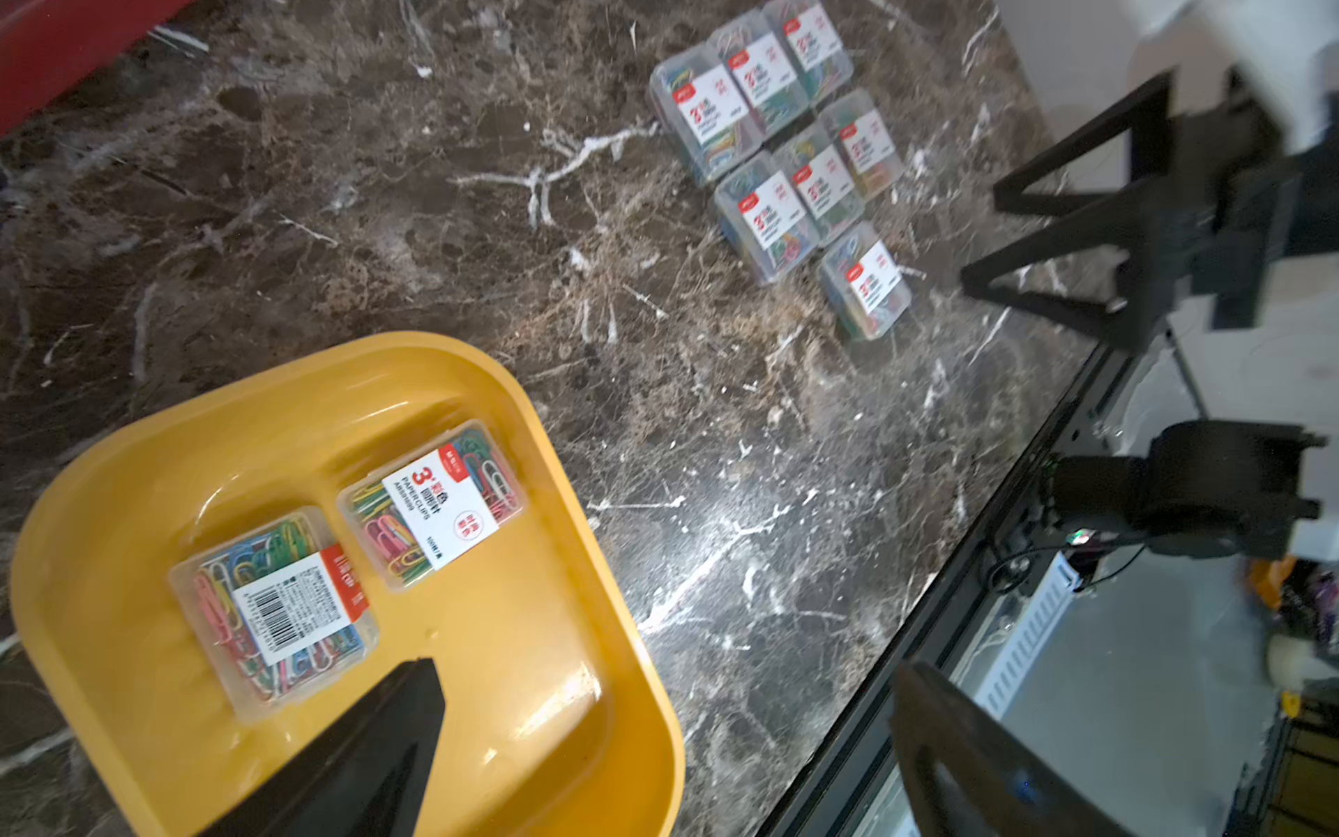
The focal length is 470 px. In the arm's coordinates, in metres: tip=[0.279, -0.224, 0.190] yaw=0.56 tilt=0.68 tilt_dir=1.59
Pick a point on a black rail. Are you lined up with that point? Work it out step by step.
Black rail: pixel (942, 601)
Spot straight below the gripper: (540, 550)
Offset right in the image ≈ 0.322 m
Offset up in the image ≈ -0.061 m
Image right, in the arm's axes = (cos(yaw), sin(yaw)) = (cos(0.56), sin(0.56)) = (0.847, 0.531)
Image up, in the arm's axes = (-sin(yaw), cos(yaw)) = (-0.531, 0.847)
Move = offset right * image right + offset up * image up = 0.322 * (0.847, 0.531) + (-0.061) * (-0.531, 0.847) = (0.305, 0.119) m
Target = tip + move = (0.279, -0.224) + (0.305, 0.119) = (0.584, -0.105) m
Distance to move = sqrt(0.305^2 + 0.119^2) = 0.327 m
Lined up (within 0.02 m)? 0.327 >= 0.02, so no
